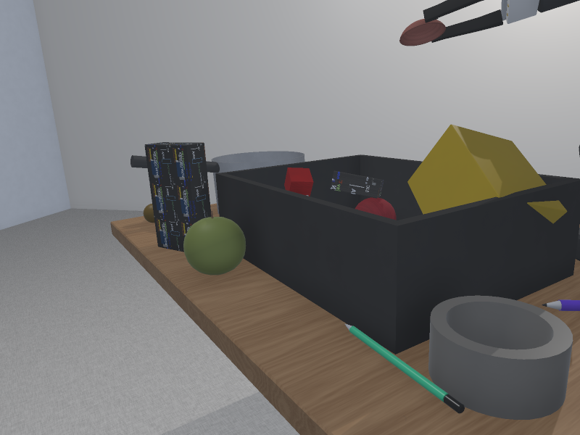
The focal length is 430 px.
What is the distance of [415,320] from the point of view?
1.294 feet

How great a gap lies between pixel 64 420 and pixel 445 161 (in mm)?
1367

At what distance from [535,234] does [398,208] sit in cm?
30.0

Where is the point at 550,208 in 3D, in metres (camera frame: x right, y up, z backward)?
(0.279, 0.010, -0.465)

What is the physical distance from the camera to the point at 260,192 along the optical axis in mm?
565

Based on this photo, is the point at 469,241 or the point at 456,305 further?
the point at 469,241

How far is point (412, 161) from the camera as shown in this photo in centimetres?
71.6

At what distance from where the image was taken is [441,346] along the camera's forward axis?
12.95 inches

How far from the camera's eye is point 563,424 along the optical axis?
298mm

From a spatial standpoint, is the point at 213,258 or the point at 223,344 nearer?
the point at 223,344

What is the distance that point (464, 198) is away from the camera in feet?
1.58

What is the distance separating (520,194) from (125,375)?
1.48 m

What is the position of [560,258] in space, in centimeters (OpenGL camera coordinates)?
(32.0, -4.8, -51.2)

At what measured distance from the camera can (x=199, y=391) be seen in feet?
4.67

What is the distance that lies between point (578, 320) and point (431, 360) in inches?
7.56

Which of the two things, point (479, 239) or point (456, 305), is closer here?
point (456, 305)

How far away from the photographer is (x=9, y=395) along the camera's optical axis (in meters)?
1.45
